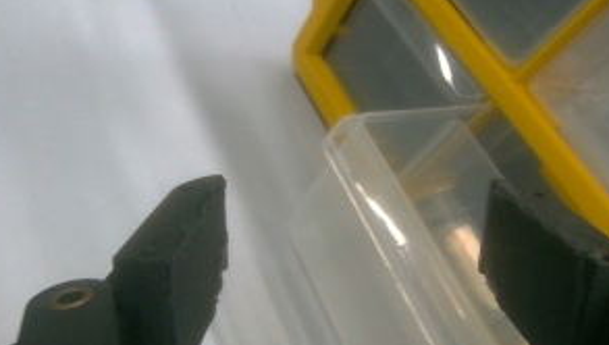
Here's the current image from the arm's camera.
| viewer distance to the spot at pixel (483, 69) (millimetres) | 226 |
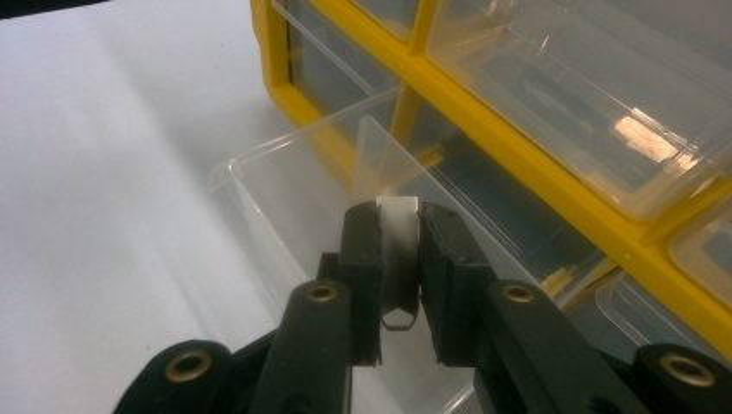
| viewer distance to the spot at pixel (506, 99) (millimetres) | 152 |
